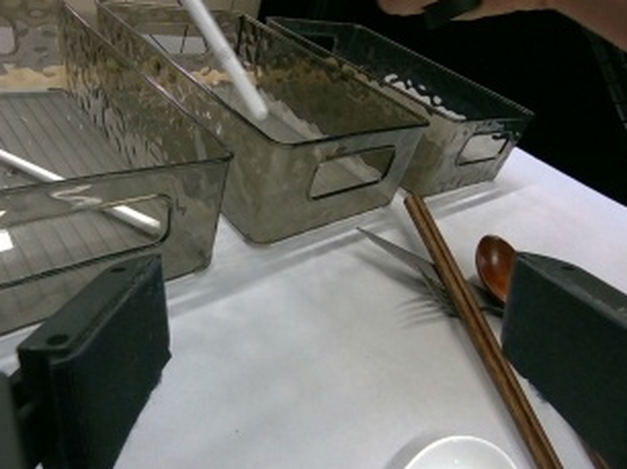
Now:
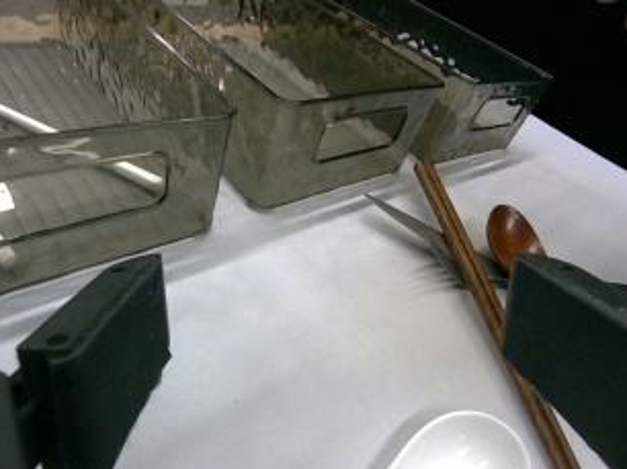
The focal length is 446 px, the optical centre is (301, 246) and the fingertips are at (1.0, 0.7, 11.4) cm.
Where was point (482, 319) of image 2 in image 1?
[473, 347]
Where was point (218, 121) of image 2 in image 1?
[217, 164]
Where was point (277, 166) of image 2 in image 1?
[273, 204]
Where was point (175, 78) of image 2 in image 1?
[175, 125]
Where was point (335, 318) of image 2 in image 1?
[331, 348]
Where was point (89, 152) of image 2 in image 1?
[95, 197]
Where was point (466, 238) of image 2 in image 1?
[455, 267]
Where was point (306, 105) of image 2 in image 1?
[298, 147]
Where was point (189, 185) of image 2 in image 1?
[189, 224]
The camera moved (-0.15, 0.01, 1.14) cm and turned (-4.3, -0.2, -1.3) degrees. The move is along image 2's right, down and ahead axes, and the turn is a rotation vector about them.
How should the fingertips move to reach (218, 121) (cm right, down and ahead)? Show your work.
Same point in image 1: (217, 164)
Lens distortion: small
Without the rotation = (217, 164) rotated by (4.3, 0.2, 1.3) degrees = (219, 127)
Disparity in y = 127 − 121 = 6 px, too small to triangulate
Depth ≈ 20.2 cm
Right of the camera = (x − centre x) × depth / focal length = (218 − 301) × 20.2 / 446 = -3.8 cm
Down from the camera = (y − centre y) × depth / focal length = (121 − 246) × 20.2 / 446 = -5.7 cm
Offset = (right, down, depth) − fingertips = (-3.8, -5.7, 20.2) − (1.0, 0.7, 11.4) = (-4.8, -6.4, 8.8) cm
Between the fingers? no
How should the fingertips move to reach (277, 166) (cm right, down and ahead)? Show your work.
Same point in image 1: (273, 204)
Lens distortion: small
Without the rotation = (273, 204) rotated by (4.3, 0.2, 1.3) degrees = (276, 169)
Disparity in y = 169 − 166 = 3 px, too small to triangulate
Depth ≈ 25.9 cm
Right of the camera = (x − centre x) × depth / focal length = (277 − 301) × 25.9 / 446 = -1.4 cm
Down from the camera = (y − centre y) × depth / focal length = (166 − 246) × 25.9 / 446 = -4.6 cm
Offset = (right, down, depth) − fingertips = (-1.4, -4.6, 25.9) − (1.0, 0.7, 11.4) = (-2.4, -5.3, 14.5) cm
Between the fingers? no
